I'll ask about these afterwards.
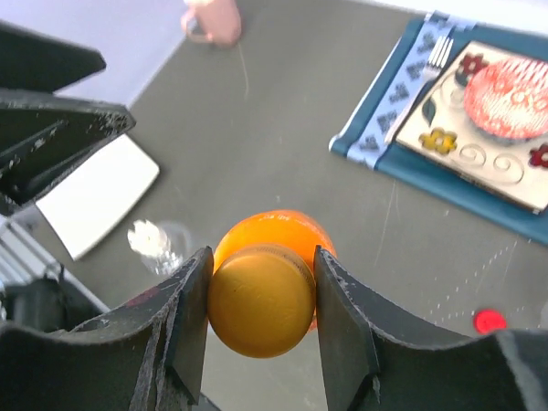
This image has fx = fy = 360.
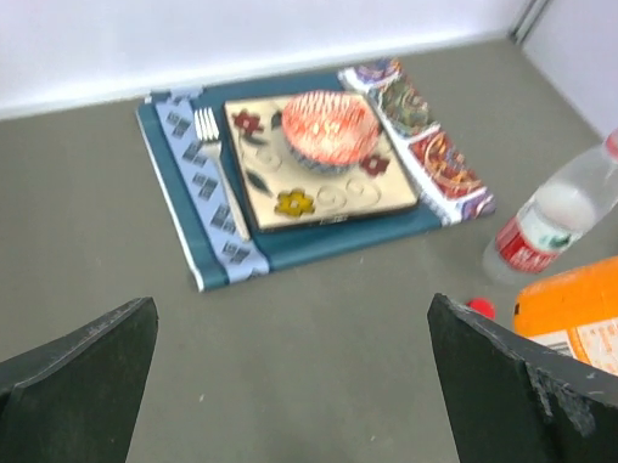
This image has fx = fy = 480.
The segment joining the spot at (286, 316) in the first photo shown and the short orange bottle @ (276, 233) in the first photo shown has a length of 1.7 in.
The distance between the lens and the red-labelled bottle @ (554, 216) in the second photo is 18.4 in.
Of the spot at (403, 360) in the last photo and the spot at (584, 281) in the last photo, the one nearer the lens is the spot at (584, 281) in the last photo.
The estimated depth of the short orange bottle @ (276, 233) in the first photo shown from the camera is 6.2 in.
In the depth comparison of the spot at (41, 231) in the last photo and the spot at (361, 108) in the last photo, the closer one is the spot at (41, 231) in the last photo.
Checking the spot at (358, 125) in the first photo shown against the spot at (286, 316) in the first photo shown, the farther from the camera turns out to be the spot at (358, 125) in the first photo shown.
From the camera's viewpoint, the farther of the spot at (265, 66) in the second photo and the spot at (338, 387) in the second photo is the spot at (265, 66) in the second photo.
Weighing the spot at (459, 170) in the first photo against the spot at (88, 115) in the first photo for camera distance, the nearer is the spot at (88, 115) in the first photo.
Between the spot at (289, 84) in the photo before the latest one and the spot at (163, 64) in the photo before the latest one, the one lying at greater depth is the spot at (163, 64) in the photo before the latest one.
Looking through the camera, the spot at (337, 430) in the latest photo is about 17.8 in away.
